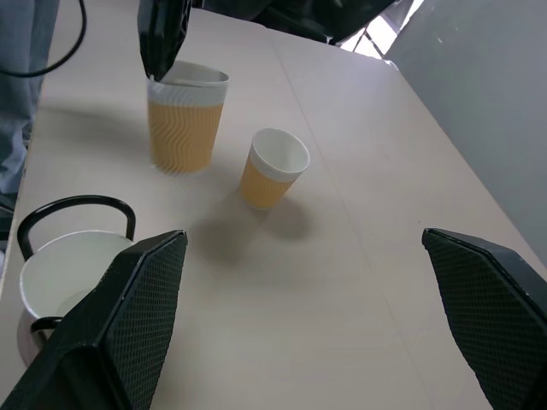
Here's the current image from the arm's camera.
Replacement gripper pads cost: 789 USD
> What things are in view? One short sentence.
Two paper cups, a white container with black handles, black gripper fingers and part of someone's jeans are on or around a pale table.
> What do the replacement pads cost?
789 USD
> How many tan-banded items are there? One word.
Two
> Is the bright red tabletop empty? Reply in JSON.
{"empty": false, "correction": "The tabletop is off-white, not bright red."}
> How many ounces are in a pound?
16 ounces
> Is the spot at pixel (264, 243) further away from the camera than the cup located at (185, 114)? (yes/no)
yes
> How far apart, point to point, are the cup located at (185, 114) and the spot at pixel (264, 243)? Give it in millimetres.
185 millimeters
